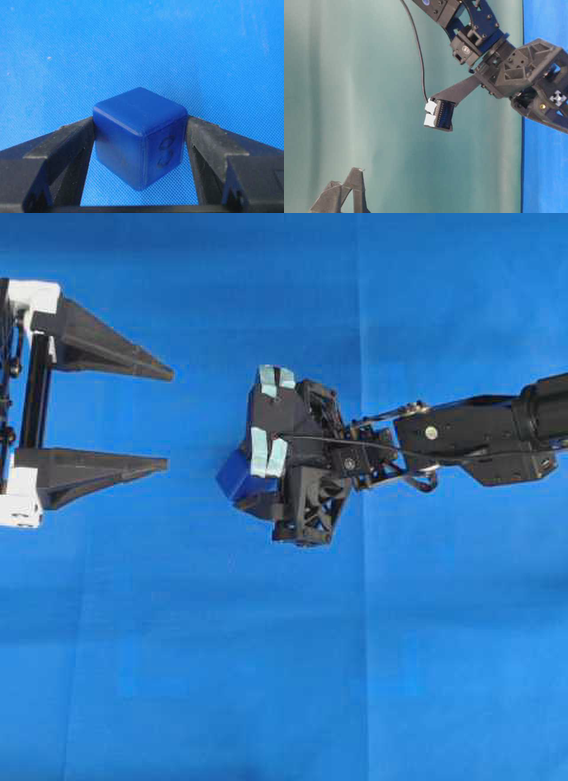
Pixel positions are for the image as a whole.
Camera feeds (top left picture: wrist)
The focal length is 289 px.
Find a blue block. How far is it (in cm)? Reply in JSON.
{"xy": [140, 142], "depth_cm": 12.7}
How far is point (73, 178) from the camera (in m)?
0.127
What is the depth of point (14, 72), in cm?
22.1
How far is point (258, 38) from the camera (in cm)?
21.7
